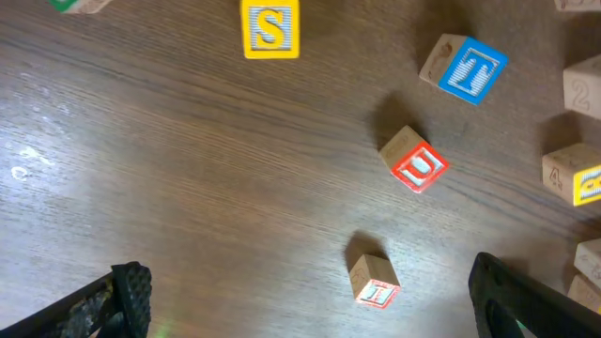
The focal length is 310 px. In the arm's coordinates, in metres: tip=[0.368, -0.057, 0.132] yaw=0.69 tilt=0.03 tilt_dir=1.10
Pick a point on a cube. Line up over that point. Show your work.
Cube: pixel (464, 66)
Where the gripper would land: (294, 132)
Offset right in the picture ≈ 0.097 m
Offset up in the picture ≈ 0.052 m
Picture right, in the arm's axes = (cos(yaw), sin(yaw)) = (cos(0.69), sin(0.69)) = (0.771, 0.637)
Picture up, in the arm's axes = (-sin(yaw), cos(yaw)) = (-0.637, 0.771)
Move = offset right * picture right + offset up * picture up = 0.097 * (0.771, 0.637) + 0.052 * (-0.637, 0.771) = (0.042, 0.102) m
New position = tip + move = (0.368, -0.057) + (0.042, 0.102) = (0.410, 0.045) m
Length of the move = sqrt(0.042^2 + 0.102^2) = 0.110 m
Already lined up (within 0.02 m)? 0.110 >= 0.02, so no
